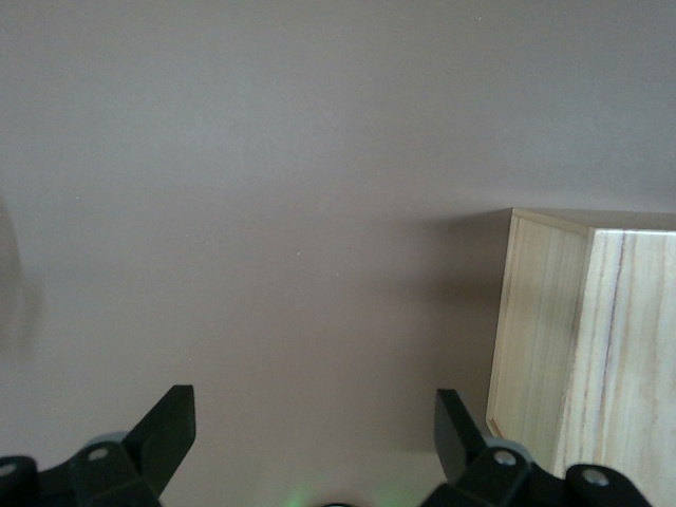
What distance is the spot at <21, 283> from the camera at? Answer: about 64.0 cm
What's the distance to the box @ <582, 348> from the camera position? Answer: about 40.6 cm
Let me know the depth of the spot at <646, 260>. Answer: about 38.6 cm
Report the depth value at the spot at <251, 18>. Answer: about 55.0 cm
The spot at <27, 271> nearer to the lens than the spot at <608, 471>? True or false? Answer: false
I want to know how far the spot at <101, 202> is from the camera. Answer: about 60.9 cm
Checking: how far is the box @ <582, 348> from the spot at <101, 202>? Answer: about 65.7 cm
If I'm looking through this camera, how far away is the spot at <181, 77>? Answer: about 56.9 cm
